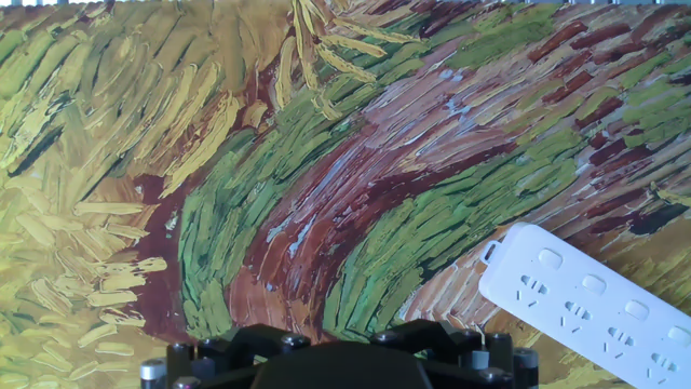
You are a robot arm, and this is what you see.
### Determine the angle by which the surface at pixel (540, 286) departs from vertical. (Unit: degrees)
~89 deg

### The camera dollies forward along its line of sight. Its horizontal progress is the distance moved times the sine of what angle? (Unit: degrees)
~1 deg

